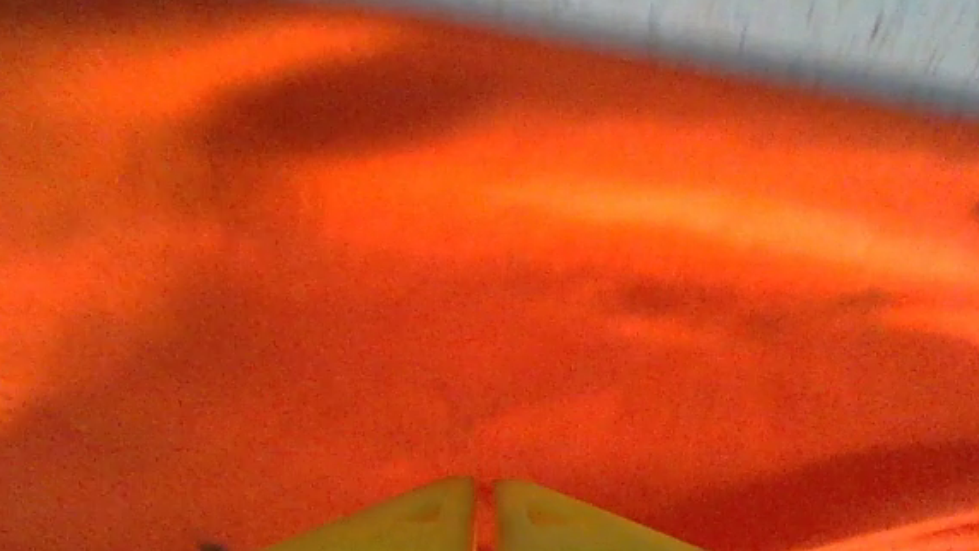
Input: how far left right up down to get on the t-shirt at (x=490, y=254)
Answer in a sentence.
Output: The move is 1 mm to the right and 11 mm up.
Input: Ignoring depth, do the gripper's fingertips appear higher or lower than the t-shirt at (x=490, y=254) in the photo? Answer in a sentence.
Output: The gripper's fingertips are lower in the photo.
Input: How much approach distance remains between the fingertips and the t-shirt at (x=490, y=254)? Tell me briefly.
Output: Roughly 60 mm ahead of the tips.
